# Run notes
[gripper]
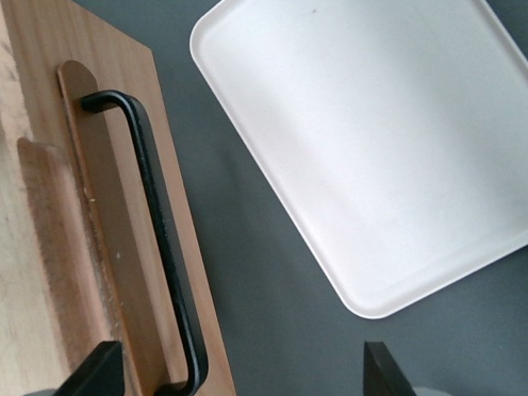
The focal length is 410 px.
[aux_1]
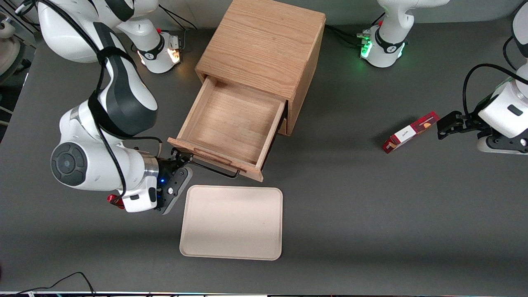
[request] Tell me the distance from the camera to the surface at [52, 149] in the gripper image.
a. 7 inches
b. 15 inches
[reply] a.
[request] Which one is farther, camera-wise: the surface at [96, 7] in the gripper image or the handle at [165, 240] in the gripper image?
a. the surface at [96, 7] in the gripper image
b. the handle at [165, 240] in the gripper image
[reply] a.
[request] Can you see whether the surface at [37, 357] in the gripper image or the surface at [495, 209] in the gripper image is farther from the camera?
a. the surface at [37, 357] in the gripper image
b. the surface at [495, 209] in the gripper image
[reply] b.
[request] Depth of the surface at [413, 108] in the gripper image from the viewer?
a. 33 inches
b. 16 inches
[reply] b.
